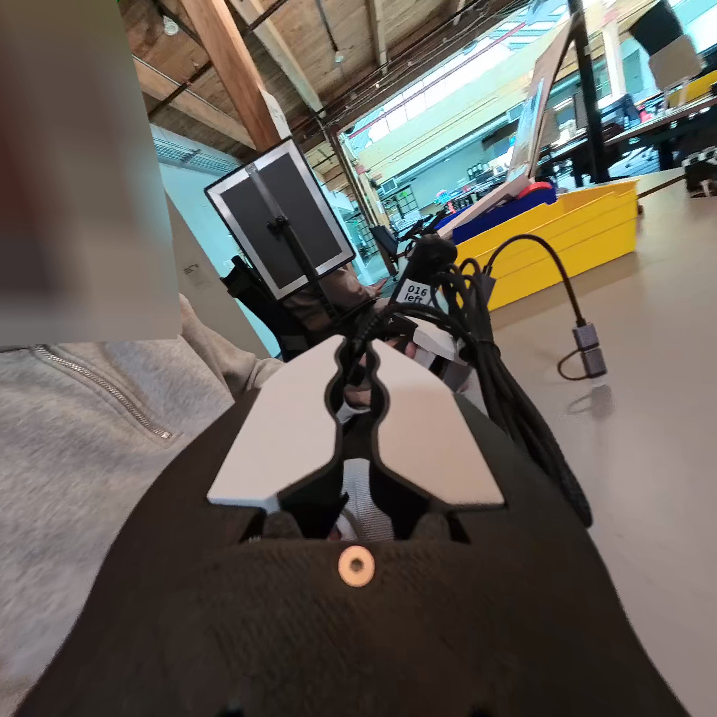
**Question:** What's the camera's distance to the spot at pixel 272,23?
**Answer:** 133.8 in

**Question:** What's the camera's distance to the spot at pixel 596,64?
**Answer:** 177.2 in

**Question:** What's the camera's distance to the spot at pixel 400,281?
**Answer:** 13.8 in

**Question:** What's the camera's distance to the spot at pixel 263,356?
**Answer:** 175.4 in

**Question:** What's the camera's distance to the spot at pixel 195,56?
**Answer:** 130.0 in

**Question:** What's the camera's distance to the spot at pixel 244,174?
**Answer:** 28.6 in

